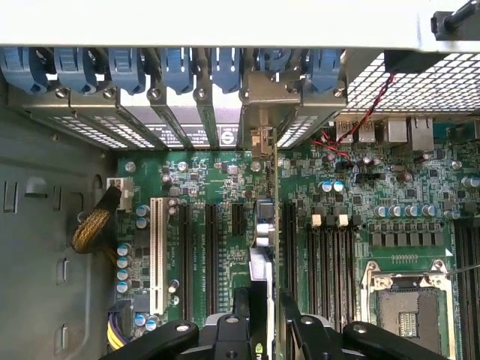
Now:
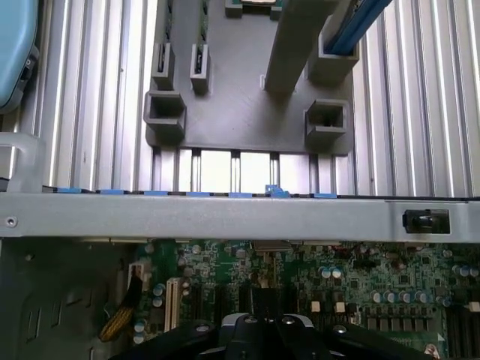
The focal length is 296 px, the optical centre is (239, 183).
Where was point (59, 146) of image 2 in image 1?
hidden
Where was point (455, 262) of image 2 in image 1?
[465, 174]
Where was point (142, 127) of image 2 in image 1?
hidden
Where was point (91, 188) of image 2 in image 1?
hidden
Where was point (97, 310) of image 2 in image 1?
[69, 219]
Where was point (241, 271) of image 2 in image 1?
[233, 188]
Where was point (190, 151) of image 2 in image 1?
hidden
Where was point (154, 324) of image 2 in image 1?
[139, 248]
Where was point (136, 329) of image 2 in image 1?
[119, 252]
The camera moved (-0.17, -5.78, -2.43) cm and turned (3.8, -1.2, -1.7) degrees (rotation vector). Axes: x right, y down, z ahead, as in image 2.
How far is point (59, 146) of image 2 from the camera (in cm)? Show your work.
Match in image 1: hidden, so can't triangulate
Depth by eye ≈ 29.0 cm
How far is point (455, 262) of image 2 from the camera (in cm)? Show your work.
Match in image 1: (465, 174)
Lens distortion: small
Without the rotation = (465, 174) rotated by (-3.8, 1.2, 1.7) degrees = (475, 201)
Parallax in y = 201 - 262 = -61 px
Pixels from centre = 201 - 183 = 18 px
Depth = (focal length × move down - pixels from centre × move ahead) / parallax = (296 × (-5.78) - 18 × (-2.43)) / (-61) = (-1710.88 - (-43.74)) / (-61) = -1667.14 / (-61) = 27.3 cm
